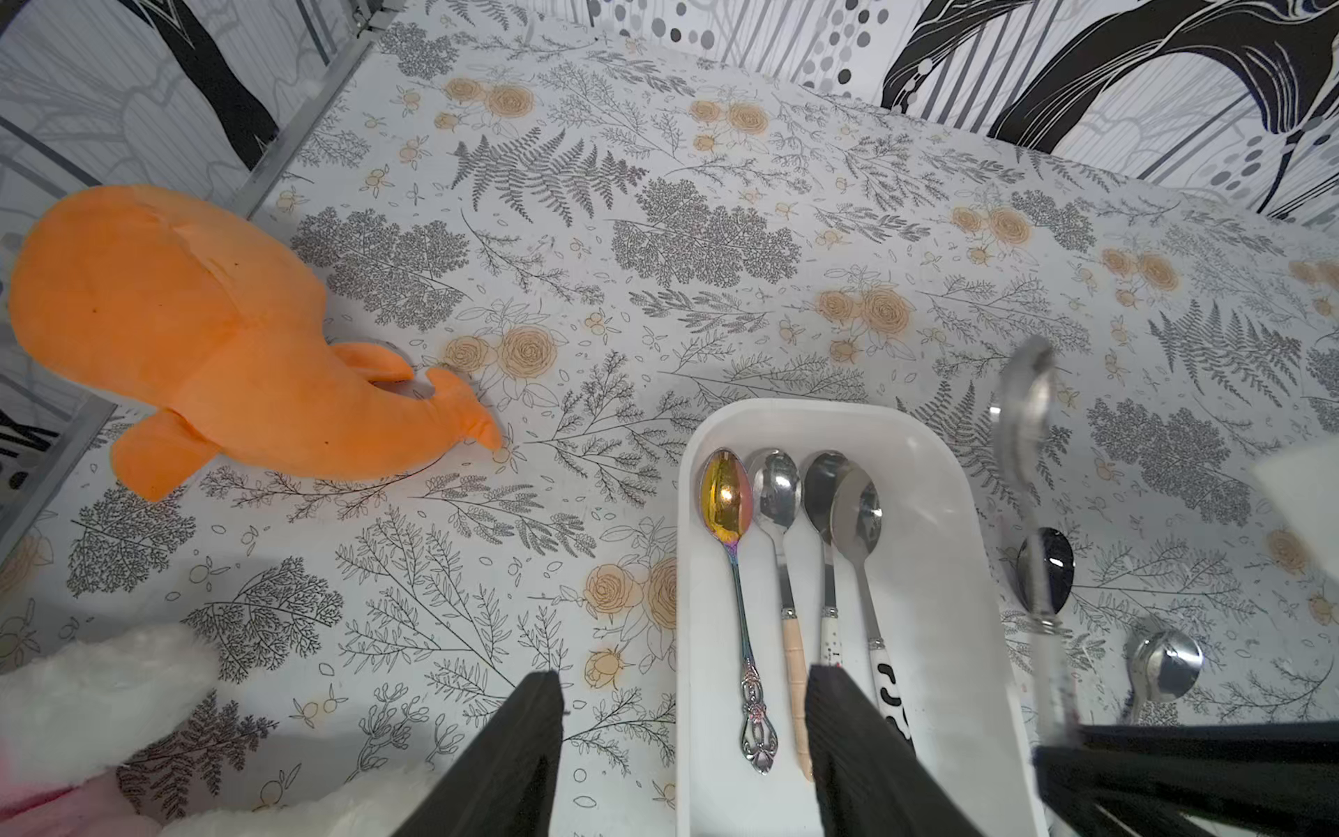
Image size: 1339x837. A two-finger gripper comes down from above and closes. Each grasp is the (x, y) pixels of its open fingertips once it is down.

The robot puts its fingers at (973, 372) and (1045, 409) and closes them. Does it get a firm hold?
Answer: Yes

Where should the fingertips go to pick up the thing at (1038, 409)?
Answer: [[967, 386], [1051, 392]]

